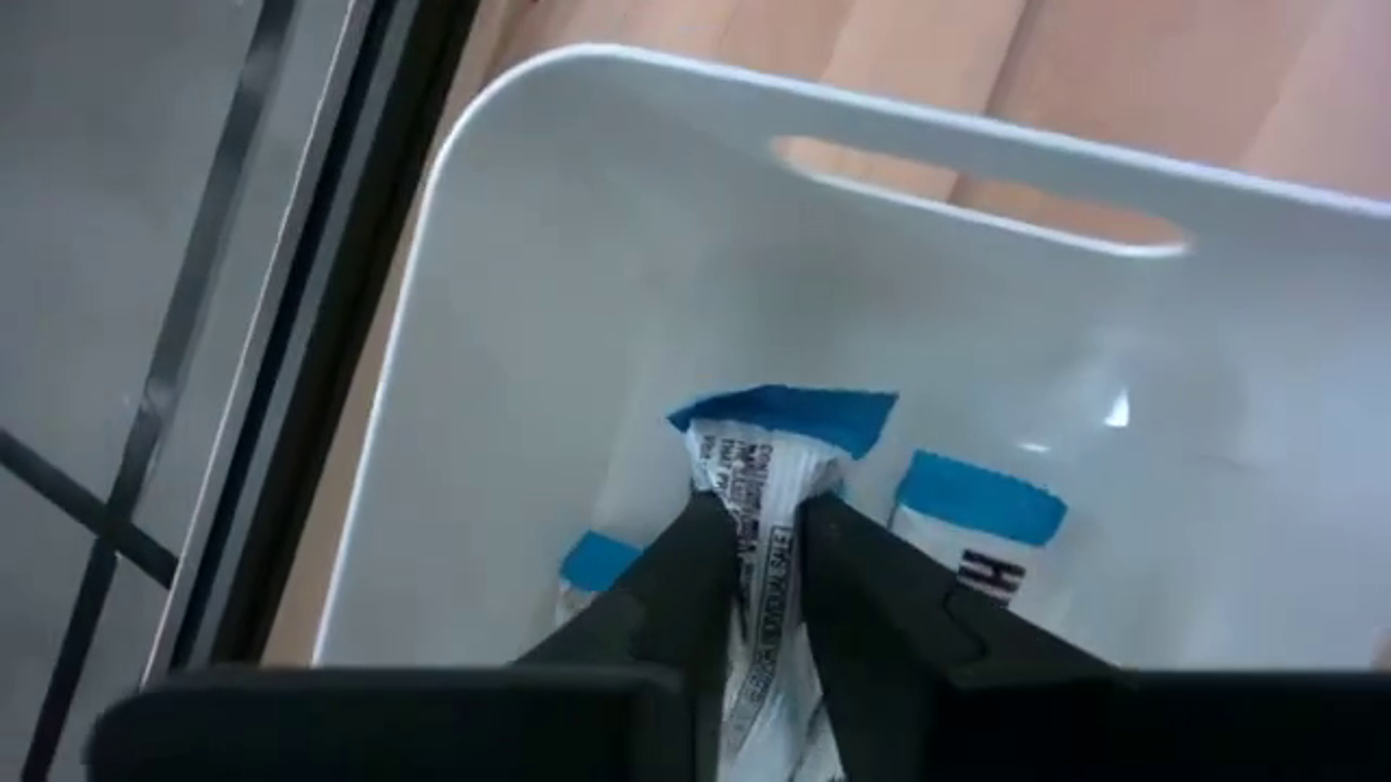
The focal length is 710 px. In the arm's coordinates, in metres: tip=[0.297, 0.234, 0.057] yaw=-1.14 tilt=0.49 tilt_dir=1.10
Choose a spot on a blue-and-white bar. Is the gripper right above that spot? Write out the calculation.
Blue-and-white bar: pixel (766, 470)
Going straight down, the gripper lands at: (766, 520)
Error right in the picture ≈ 0.003 m
Error up in the picture ≈ 0.009 m
Picture right, in the arm's axes = (cos(yaw), sin(yaw)) = (cos(-1.14), sin(-1.14)) = (0.418, -0.909)
Picture up, in the arm's axes = (-sin(yaw), cos(yaw)) = (0.909, 0.418)
Move = error right * picture right + error up * picture up = 0.003 * (0.418, -0.909) + 0.009 * (0.909, 0.418) = (0.009, 0.001) m
Goal = tip + move = (0.297, 0.234) + (0.009, 0.001) = (0.306, 0.235) m
Length of the move = sqrt(0.009^2 + 0.001^2) = 0.009 m
Lined up (within 0.02 m)? 0.009 < 0.02, so yes
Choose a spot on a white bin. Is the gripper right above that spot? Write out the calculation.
White bin: pixel (544, 283)
Going straight down, the gripper lands at: (766, 520)
Error right in the picture ≈ -0.041 m
Error up in the picture ≈ 0.040 m
Picture right, in the arm's axes = (cos(yaw), sin(yaw)) = (cos(-1.14), sin(-1.14)) = (0.418, -0.909)
Picture up, in the arm's axes = (-sin(yaw), cos(yaw)) = (0.909, 0.418)
Move = error right * picture right + error up * picture up = -0.041 * (0.418, -0.909) + 0.040 * (0.909, 0.418) = (0.019, 0.054) m
Goal = tip + move = (0.297, 0.234) + (0.019, 0.054) = (0.316, 0.288) m
Length of the move = sqrt(0.019^2 + 0.054^2) = 0.057 m
Lined up (within 0.02 m)? 0.057 >= 0.02, so no
